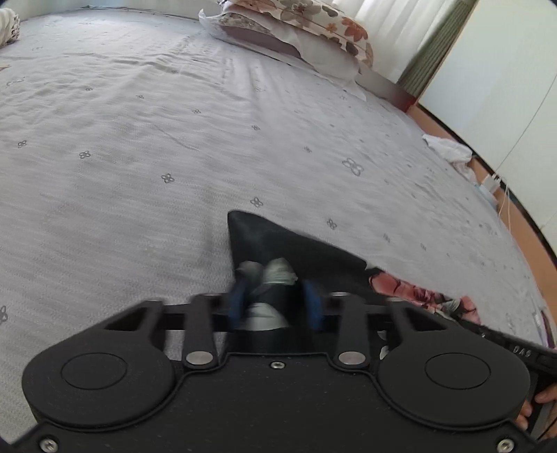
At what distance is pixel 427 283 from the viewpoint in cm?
27.9

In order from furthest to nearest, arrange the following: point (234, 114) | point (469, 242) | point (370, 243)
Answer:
point (469, 242)
point (234, 114)
point (370, 243)

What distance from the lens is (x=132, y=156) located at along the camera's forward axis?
0.21m

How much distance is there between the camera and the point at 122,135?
0.738ft

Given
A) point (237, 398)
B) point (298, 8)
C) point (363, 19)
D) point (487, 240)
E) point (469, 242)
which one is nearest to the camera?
point (237, 398)

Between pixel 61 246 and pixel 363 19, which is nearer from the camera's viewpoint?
pixel 61 246

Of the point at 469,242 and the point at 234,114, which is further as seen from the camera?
the point at 469,242

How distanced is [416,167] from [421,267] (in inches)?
17.12

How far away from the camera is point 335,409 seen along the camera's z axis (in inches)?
1.65

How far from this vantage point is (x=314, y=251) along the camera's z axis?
181mm

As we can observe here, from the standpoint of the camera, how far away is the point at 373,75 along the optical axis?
4.860 feet

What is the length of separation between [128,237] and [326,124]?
0.46m

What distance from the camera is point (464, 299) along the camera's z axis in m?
0.25

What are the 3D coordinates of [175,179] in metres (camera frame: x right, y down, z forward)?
(-0.091, -0.034, 0.216)

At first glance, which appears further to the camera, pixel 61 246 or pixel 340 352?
pixel 61 246

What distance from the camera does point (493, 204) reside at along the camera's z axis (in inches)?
33.55

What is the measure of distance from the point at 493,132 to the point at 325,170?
1.25m

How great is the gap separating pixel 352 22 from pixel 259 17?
1.351 feet

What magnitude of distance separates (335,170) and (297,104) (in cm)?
25.3

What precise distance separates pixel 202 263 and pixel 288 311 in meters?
0.07

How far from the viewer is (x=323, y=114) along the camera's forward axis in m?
0.57

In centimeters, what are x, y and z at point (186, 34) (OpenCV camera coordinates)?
(-33.1, -65.6, 71.8)

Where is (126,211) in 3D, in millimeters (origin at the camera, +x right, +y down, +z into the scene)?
(-113, -5, 171)
